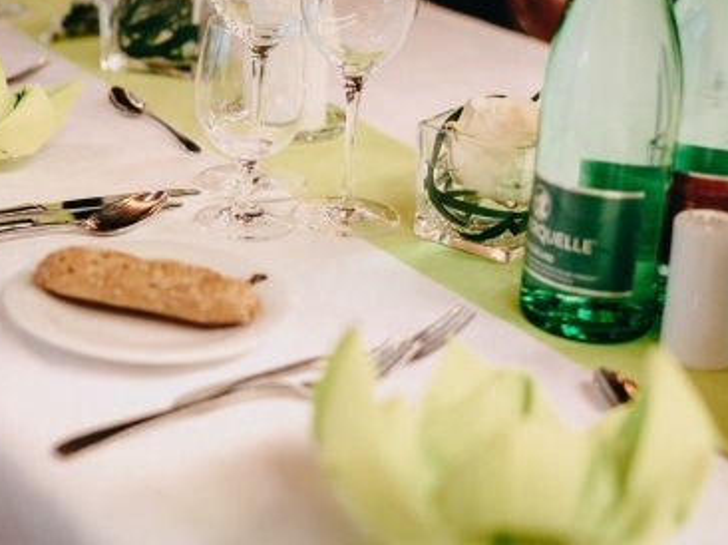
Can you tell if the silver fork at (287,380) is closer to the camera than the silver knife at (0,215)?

yes

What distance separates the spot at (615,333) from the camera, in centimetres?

113.5cm from the camera.

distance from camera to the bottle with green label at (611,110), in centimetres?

I'd estimate 113.0cm.

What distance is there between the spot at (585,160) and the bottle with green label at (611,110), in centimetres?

About 3.0cm.

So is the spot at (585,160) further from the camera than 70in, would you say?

no

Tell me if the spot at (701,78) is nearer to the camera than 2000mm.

yes

